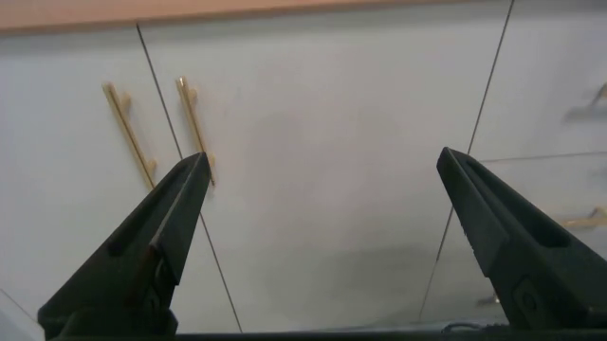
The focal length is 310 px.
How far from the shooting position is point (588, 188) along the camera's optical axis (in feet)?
1.656

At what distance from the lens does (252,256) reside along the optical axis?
1.728ft

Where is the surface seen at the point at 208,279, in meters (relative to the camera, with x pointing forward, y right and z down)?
(0.556, -0.170, 0.191)

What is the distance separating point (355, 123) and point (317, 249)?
242 mm

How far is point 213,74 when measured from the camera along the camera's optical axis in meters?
0.336

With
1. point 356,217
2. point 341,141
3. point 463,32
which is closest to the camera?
point 463,32

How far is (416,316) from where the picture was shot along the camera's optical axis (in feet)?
2.291

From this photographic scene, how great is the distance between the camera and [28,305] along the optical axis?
1.795 ft

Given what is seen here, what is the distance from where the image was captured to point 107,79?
0.328m

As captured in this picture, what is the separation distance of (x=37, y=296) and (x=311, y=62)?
61.6cm

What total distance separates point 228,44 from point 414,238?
1.389 ft

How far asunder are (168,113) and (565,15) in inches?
18.07

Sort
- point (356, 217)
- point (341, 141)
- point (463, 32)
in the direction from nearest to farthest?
1. point (463, 32)
2. point (341, 141)
3. point (356, 217)

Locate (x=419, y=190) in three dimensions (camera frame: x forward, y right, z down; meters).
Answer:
(0.468, 0.178, 0.025)

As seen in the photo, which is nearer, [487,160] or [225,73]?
[225,73]

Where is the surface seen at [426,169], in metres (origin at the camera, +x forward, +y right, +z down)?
(0.445, 0.179, -0.008)

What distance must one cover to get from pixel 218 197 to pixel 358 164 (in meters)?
0.205

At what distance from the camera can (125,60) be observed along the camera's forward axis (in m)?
0.318

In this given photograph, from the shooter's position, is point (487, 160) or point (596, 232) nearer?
point (487, 160)

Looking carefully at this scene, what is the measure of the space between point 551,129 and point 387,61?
272mm

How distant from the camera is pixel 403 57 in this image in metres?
0.345

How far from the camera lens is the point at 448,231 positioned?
529 mm

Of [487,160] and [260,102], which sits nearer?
[260,102]
